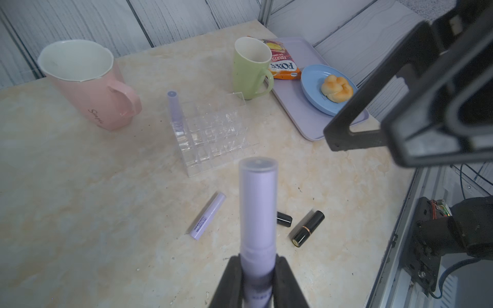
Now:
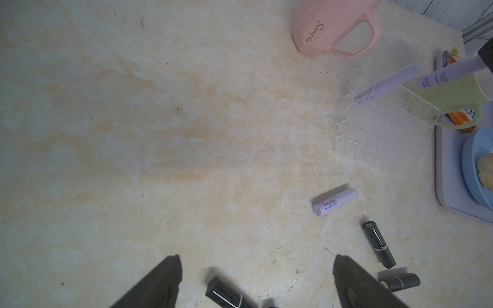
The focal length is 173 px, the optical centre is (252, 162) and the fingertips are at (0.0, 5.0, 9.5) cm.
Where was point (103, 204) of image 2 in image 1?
out of view
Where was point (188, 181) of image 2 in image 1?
out of view
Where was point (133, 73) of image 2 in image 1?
out of view
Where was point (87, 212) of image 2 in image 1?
out of view
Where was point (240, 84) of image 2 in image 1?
[60, 196]
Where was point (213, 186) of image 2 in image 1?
[71, 304]
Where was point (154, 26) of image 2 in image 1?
out of view
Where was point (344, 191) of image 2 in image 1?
[212, 201]
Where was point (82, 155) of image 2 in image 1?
out of view
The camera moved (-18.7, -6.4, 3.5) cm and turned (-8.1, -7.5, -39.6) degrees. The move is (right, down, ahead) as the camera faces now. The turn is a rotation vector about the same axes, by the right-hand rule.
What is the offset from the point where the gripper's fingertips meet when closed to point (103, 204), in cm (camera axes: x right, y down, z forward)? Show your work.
Same point in image 1: out of view, so can't triangulate
Depth by eye ≈ 17.4 cm
Right of the camera ≈ -15.1 cm
Down from the camera ≈ 3.9 cm
Offset = (right, down, depth) - fingertips = (-15.1, 3.9, 17.4) - (0.0, 5.0, 9.5) = (-15.1, -1.1, 7.9) cm
Between the fingers? no
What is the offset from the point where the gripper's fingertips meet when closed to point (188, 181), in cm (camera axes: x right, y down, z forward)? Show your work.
Same point in image 1: out of view, so can't triangulate
Depth by eye ≈ 20.5 cm
Right of the camera ≈ -7.5 cm
Down from the camera ≈ 2.1 cm
Offset = (right, down, depth) - fingertips = (-7.5, 2.1, 20.5) - (0.0, 5.0, 9.5) = (-7.5, -2.9, 11.0) cm
Between the fingers? no
